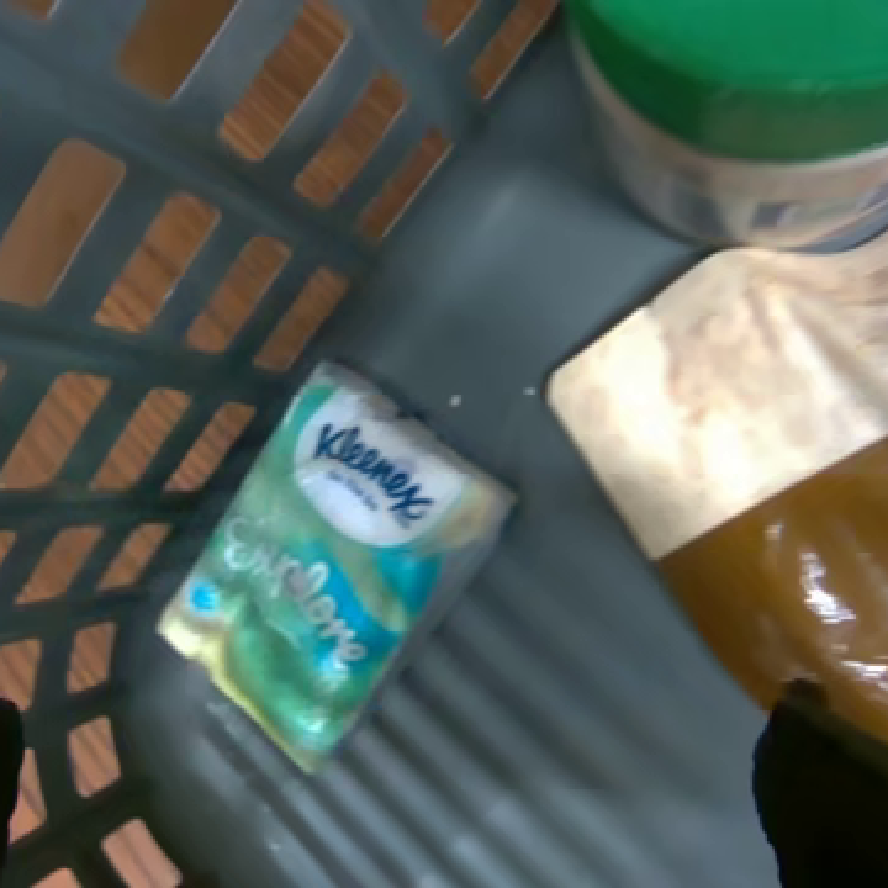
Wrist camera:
From the tips of the fingers, how far forward along the approach axis is the green cap at (773,77)? Roughly is fine. Say it as you would aloud. Answer: One inch
How far forward along the tool axis does the green packet at (351,541) sit relative to the gripper's fingertips? Roughly is fine. Say it as you would aloud. Answer: Three inches
Verify: TCP axis passes within 0.3 inches of the green packet at (351,541). Answer: No
Does the end effector need a leftward or rightward shift to align with the green cap at (773,77)? Answer: Right
